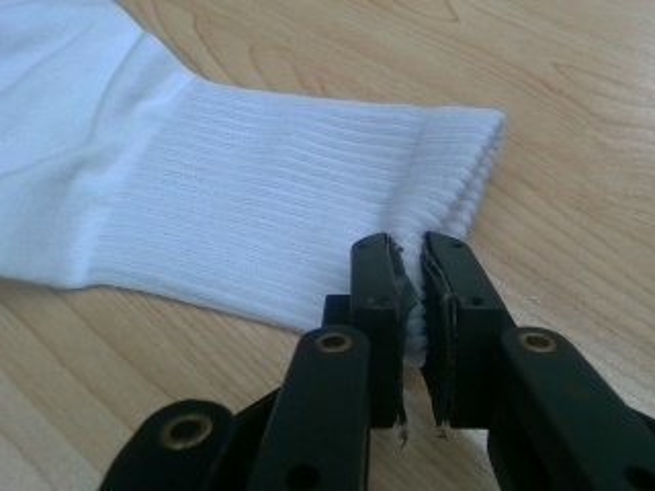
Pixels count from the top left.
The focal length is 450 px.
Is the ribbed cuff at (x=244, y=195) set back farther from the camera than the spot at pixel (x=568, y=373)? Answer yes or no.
yes
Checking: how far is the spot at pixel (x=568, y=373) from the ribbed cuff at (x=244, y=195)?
It's about 83 millimeters.
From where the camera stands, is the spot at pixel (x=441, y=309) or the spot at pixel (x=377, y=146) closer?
The spot at pixel (x=441, y=309) is the nearer one.
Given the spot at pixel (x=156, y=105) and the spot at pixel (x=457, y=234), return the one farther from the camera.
the spot at pixel (x=156, y=105)
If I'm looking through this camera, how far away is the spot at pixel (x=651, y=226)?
Estimated at 113 millimeters.
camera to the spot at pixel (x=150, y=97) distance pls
I'd say 140 millimeters.
